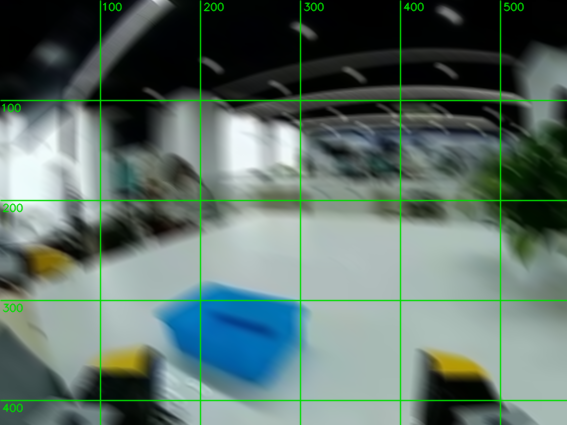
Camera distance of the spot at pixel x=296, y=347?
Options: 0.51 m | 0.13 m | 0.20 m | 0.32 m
0.32 m
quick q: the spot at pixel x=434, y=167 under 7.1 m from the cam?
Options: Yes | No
Yes
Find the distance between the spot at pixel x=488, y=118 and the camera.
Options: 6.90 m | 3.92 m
3.92 m
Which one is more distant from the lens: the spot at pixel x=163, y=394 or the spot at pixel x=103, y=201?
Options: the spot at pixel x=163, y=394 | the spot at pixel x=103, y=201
the spot at pixel x=103, y=201
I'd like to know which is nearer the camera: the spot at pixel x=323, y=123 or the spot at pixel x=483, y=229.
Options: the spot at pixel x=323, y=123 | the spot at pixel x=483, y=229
the spot at pixel x=483, y=229
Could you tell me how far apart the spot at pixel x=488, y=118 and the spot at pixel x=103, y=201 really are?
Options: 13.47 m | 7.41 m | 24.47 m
7.41 m
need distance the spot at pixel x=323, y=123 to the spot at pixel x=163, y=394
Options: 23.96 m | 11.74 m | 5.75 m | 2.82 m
5.75 m
